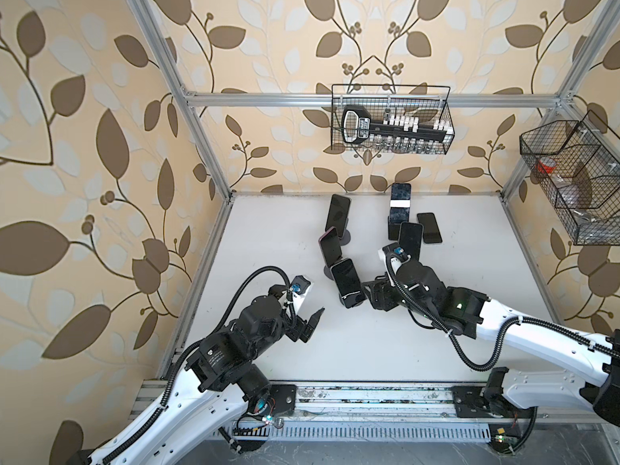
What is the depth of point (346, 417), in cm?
73.1
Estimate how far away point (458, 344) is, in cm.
51.5
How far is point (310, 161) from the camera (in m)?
1.151
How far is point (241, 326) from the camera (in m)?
0.524
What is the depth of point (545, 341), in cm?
46.0
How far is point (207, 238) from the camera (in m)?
1.146
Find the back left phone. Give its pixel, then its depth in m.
(339, 208), 1.001 m
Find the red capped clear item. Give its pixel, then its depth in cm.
(546, 164), 89.3 cm
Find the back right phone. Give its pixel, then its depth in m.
(401, 193), 1.030 m
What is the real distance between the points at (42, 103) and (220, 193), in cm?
71.4
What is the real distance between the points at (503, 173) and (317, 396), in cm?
104.3
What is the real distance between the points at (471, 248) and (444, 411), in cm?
54.2
